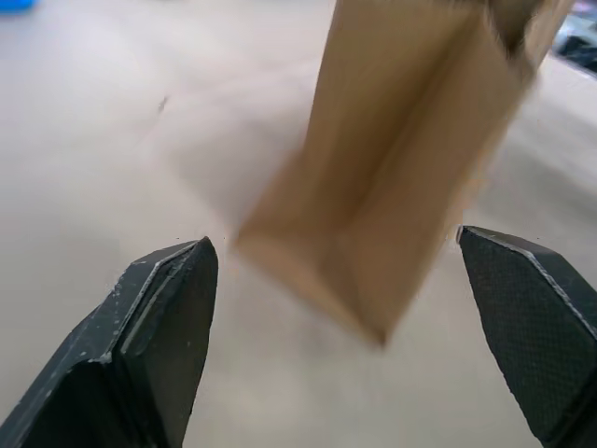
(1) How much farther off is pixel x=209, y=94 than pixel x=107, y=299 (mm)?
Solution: 239 mm
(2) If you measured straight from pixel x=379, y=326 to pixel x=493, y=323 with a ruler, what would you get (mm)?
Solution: 106 mm
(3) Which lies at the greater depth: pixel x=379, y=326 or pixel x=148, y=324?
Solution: pixel x=379, y=326
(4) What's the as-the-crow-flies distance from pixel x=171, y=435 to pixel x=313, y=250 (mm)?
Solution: 153 mm
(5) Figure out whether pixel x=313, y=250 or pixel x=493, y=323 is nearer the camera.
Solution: pixel x=493, y=323
